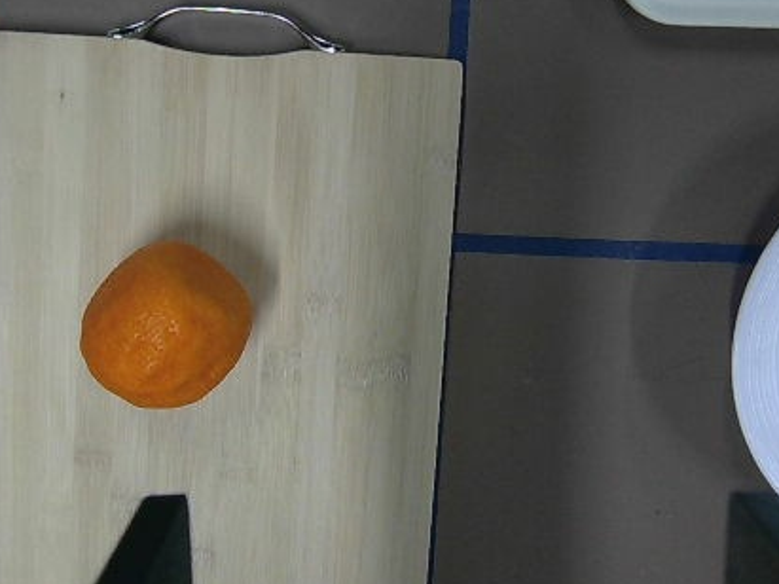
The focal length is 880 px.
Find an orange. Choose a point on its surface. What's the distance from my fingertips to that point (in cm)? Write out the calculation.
Where the fingertips would meet: at (450, 518), depth ≈ 16.0 cm
Orange: at (165, 323), depth ≈ 38.8 cm
Forward = object depth - fingertip depth = 38.8 - 16.0 = 22.8 cm
Right of the fingertips ≈ -10.8 cm
Down from the fingertips ≈ -0.4 cm
Distance = √(forward² + right² + down²) = √(22.8² + (-10.8)² + (-0.4)²) = 25.2 cm
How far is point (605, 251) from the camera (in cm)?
46.8
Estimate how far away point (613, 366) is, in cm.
47.6
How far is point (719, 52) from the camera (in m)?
0.456
